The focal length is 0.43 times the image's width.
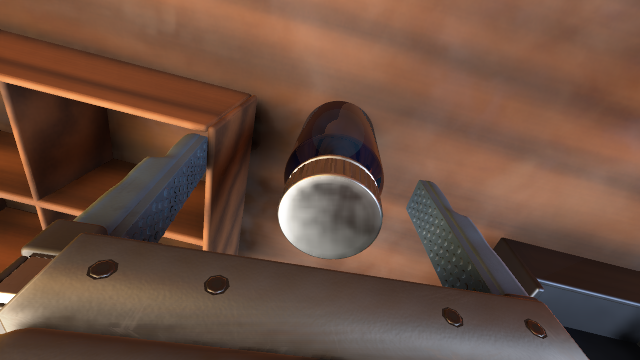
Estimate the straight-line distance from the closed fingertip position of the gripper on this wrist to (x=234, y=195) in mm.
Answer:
82

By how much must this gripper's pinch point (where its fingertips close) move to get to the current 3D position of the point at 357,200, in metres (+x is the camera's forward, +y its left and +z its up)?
(-0.039, -0.018, -0.011)

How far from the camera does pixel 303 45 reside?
0.186 m

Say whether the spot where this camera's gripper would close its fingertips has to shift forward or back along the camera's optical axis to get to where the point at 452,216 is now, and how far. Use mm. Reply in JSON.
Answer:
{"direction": "back", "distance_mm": 26}

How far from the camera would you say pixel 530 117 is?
0.639 feet

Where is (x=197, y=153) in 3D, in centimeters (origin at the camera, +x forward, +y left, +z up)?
(12.9, 5.5, 1.2)

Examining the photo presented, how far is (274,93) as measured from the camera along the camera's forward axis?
203 millimetres

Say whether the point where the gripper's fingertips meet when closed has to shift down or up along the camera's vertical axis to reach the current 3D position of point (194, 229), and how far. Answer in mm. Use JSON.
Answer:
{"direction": "down", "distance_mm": 35}

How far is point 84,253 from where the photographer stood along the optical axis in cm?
5.6

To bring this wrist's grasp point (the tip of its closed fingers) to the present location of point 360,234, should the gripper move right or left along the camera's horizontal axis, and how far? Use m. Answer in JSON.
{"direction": "right", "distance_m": 0.020}

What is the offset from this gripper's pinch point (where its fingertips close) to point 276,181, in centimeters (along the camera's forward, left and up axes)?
(8.4, 3.3, -0.4)

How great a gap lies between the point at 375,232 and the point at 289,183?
4.1 centimetres

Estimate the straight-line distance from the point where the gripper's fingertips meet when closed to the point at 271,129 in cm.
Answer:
7.9

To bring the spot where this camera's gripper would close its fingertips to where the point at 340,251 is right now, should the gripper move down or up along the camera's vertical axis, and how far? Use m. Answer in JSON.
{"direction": "down", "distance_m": 0.034}

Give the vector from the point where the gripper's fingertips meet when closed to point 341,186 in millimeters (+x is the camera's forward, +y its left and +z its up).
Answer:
(-41, -11, -5)

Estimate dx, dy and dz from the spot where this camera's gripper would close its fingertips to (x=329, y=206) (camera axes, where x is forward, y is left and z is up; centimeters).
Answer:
(-3.6, -0.7, -1.3)

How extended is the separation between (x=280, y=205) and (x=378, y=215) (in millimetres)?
40

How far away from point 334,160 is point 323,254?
43 mm

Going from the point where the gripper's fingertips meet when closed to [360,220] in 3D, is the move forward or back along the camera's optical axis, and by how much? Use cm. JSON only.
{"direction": "back", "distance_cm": 3.4}

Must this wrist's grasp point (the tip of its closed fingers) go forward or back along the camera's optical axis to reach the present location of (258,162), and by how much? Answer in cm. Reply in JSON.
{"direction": "forward", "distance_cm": 7.7}
